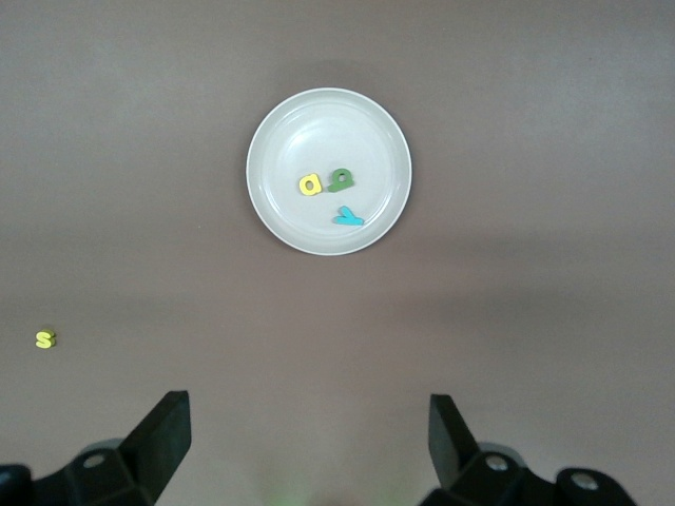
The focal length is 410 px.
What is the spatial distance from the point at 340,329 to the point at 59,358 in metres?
0.398

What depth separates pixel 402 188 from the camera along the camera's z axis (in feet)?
1.632

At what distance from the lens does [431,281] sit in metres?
0.549

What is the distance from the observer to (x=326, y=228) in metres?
0.523

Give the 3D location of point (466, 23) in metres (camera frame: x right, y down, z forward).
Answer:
(0.147, -0.269, 0.471)

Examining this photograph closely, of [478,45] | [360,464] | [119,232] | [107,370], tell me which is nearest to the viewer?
[478,45]

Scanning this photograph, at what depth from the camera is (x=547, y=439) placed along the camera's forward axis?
0.613 m

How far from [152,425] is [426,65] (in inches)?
18.86

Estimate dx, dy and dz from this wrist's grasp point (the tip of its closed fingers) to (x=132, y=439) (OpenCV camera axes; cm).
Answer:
(-4.9, -0.7, -4.8)

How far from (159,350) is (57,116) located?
0.324 metres

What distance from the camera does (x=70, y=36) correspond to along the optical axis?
1.527 ft

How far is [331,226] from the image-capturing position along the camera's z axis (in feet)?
1.714

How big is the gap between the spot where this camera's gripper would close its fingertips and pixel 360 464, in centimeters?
52.9

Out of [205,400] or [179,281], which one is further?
[205,400]

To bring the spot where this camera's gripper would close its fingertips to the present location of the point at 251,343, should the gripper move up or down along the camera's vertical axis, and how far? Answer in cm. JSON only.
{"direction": "down", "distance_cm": 6.4}

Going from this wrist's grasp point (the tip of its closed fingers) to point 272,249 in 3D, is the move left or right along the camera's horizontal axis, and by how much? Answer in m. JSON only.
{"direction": "left", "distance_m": 0.078}

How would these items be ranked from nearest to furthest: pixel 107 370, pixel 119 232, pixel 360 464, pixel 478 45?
pixel 478 45
pixel 119 232
pixel 107 370
pixel 360 464

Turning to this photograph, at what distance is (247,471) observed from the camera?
0.622m

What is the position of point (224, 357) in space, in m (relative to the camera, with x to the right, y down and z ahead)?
(-0.163, 0.145, 0.573)

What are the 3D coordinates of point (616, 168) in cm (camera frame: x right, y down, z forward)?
(35.2, -11.0, 51.5)

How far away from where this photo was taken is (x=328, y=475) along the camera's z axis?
2.055 ft

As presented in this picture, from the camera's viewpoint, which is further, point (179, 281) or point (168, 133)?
point (179, 281)

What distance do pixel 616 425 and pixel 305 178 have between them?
586mm

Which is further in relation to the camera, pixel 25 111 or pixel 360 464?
pixel 360 464

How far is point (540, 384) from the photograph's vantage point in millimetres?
589

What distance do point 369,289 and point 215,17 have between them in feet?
1.239

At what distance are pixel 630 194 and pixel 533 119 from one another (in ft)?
0.544
